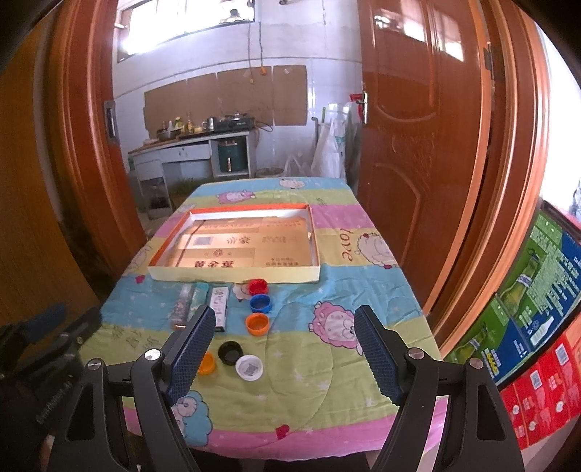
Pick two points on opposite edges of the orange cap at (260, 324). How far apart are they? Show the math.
Physical size ≈ 3.1 cm
Edges: (245, 324), (269, 324)
Size in pixels = 269 − 245 = 24 px
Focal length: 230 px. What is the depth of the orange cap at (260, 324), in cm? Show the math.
Distance = focal length × physical size / size in pixels = 230 × 3.1 / 24 = 29.7 cm
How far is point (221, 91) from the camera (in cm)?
179.9
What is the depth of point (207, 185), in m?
0.81
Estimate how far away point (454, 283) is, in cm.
54.0
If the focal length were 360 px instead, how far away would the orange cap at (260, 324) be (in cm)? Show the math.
Distance = focal length × physical size / size in pixels = 360 × 3.1 / 24 = 46.5 cm
